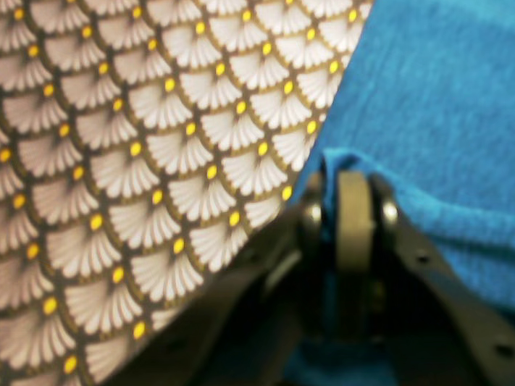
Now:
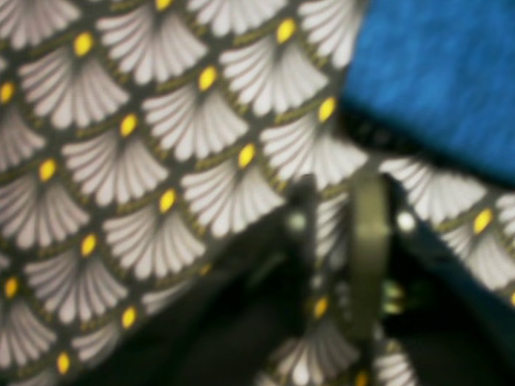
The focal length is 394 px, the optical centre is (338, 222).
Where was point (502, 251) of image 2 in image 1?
out of view
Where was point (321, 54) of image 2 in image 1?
hidden
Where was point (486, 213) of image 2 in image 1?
out of view
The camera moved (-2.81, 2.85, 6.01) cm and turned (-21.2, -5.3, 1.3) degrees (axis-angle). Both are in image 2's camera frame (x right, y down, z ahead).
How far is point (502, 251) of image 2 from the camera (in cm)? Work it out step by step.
Same point in image 1: out of view, so can't triangulate
Depth ≈ 12.5 cm
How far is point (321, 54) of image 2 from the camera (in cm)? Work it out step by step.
Same point in image 1: hidden, so can't triangulate
Depth ≈ 12.4 cm
